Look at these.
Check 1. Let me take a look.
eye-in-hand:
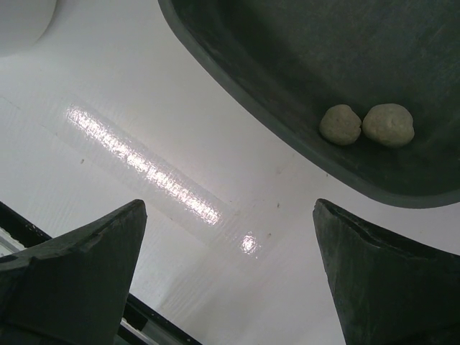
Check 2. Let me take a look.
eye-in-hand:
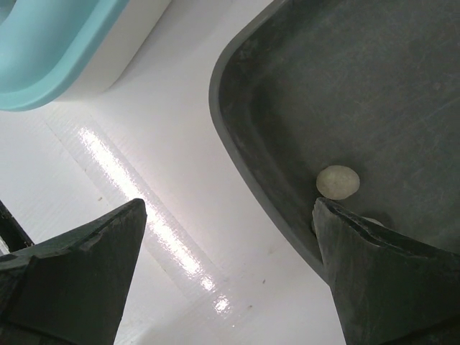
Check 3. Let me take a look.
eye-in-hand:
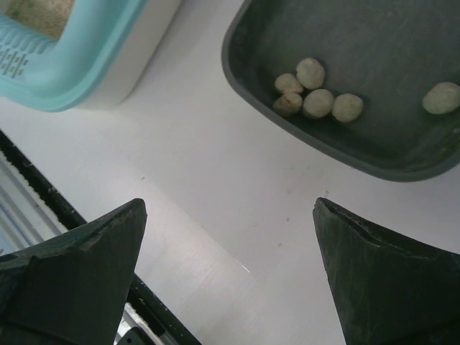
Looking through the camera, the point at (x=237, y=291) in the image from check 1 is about 0.29 m away.
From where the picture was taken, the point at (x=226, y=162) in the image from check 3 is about 0.35 m away.
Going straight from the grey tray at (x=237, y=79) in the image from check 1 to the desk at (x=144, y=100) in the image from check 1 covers 0.11 m.
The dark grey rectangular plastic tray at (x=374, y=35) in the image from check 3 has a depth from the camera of 0.31 m.
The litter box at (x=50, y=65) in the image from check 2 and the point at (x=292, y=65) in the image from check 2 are 0.20 m apart.
